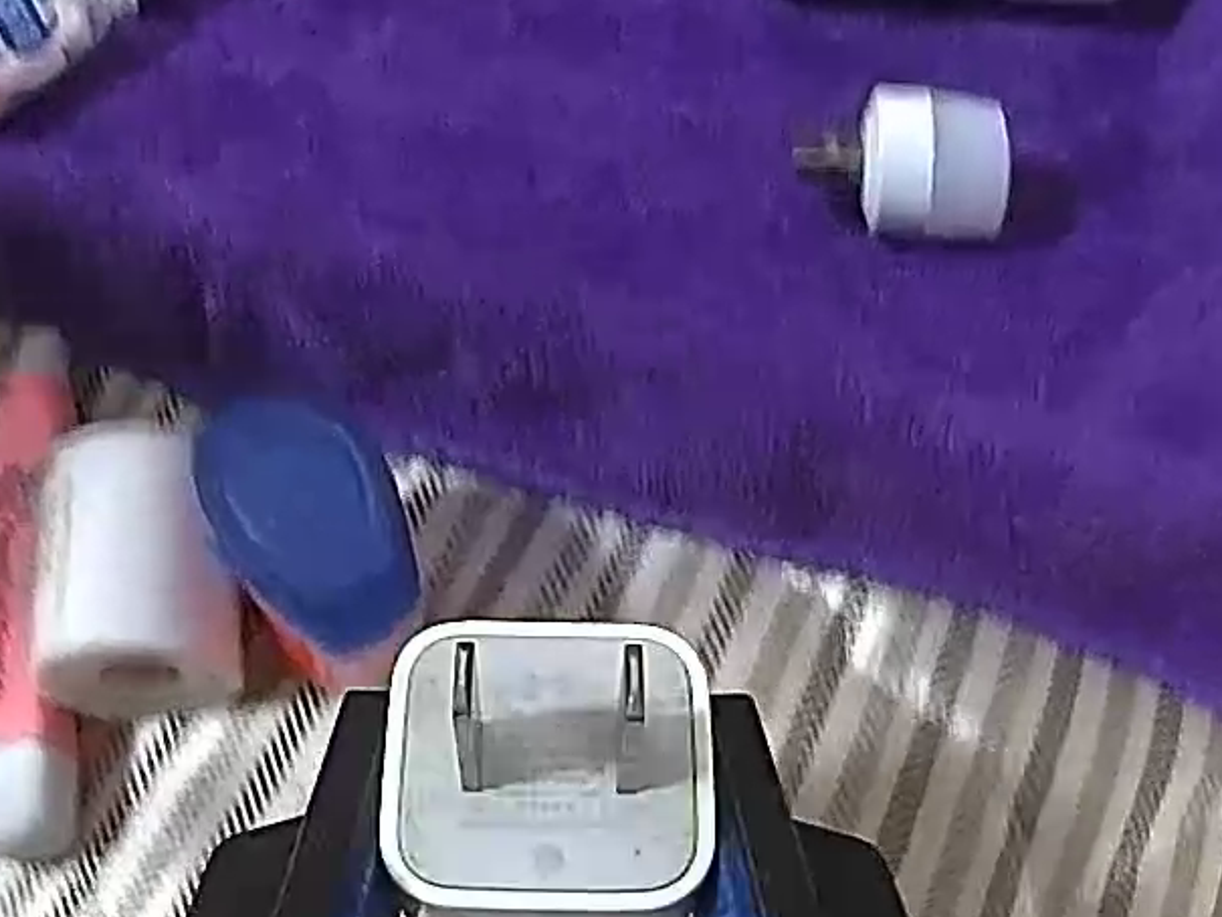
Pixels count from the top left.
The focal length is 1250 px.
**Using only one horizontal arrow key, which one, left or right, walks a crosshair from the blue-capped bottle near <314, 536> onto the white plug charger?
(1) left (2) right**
(2)

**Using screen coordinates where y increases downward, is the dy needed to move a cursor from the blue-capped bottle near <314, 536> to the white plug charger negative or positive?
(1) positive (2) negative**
(1)

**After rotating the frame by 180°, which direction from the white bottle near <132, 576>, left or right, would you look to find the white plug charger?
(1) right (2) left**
(2)

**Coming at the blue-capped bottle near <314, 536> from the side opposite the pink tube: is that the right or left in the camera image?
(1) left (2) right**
(2)

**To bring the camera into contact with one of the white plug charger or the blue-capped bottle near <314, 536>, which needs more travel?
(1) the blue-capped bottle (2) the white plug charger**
(1)

